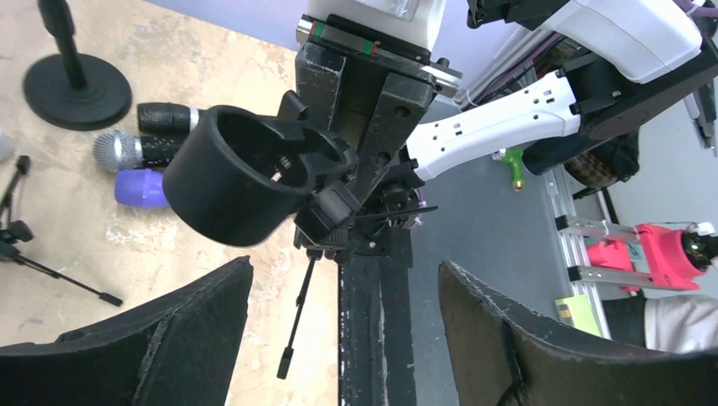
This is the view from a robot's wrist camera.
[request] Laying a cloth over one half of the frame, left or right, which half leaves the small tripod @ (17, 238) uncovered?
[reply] Right.
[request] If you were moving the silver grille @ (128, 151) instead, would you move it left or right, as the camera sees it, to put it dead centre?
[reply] Right.
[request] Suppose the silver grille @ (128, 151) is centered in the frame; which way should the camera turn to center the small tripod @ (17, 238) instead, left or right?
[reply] Left.
